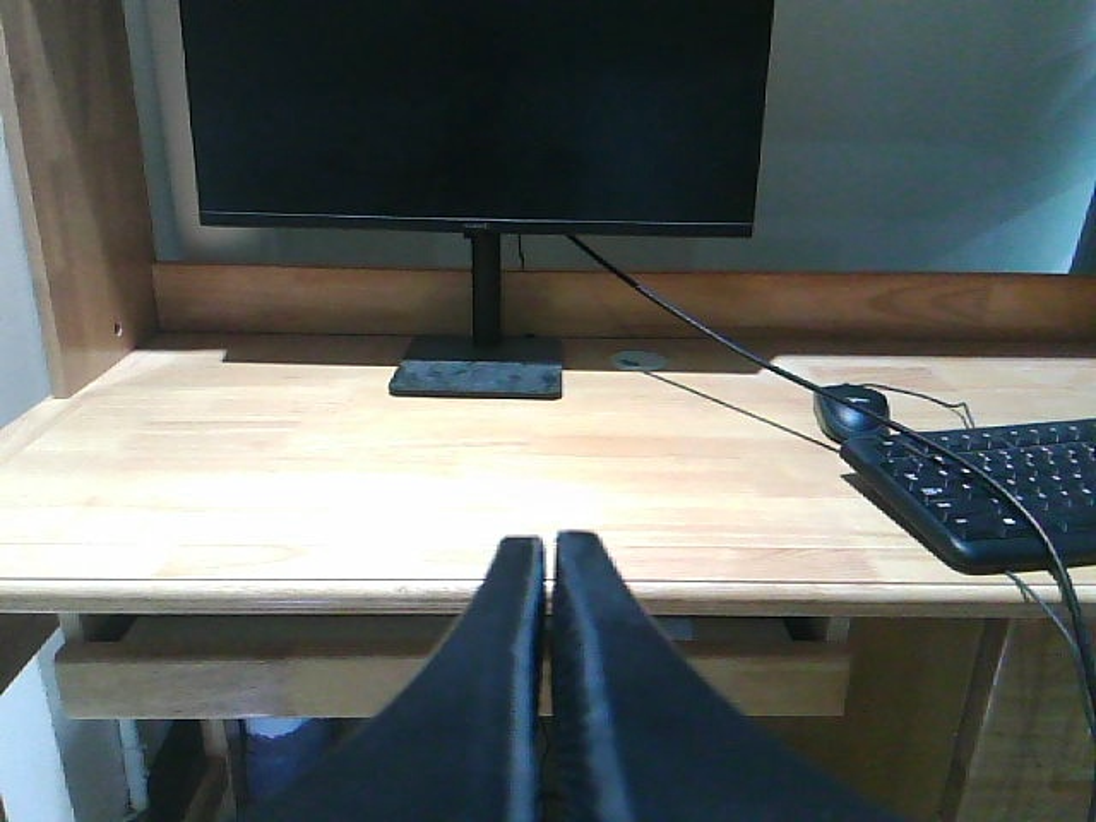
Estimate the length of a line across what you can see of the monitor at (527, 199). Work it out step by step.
Physical size ≈ 54.5 cm
Endpoints: (197, 199), (756, 199)
Apparent size = 756 - 197 = 559 px
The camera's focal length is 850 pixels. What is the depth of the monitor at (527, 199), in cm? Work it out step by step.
Distance from the camera = focal length × physical size / apparent size = 850 × 54.5 / 559 = 82.9 cm
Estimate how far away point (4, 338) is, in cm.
78.9
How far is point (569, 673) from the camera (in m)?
0.094
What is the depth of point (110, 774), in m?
1.046
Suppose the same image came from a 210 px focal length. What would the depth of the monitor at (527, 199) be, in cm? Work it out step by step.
Distance from the camera = focal length × physical size / apparent size = 210 × 54.5 / 559 = 20.5 cm
